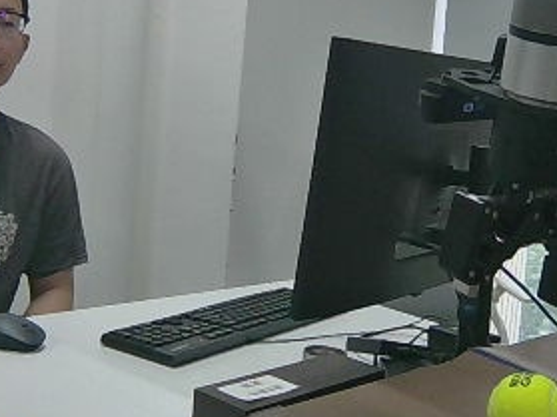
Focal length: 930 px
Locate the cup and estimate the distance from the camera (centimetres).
I can't tell, because I don't see any cup.

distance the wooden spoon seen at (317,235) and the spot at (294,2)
I can't answer that: there isn't a wooden spoon in the photo.

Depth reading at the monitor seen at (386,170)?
About 108.7 centimeters.

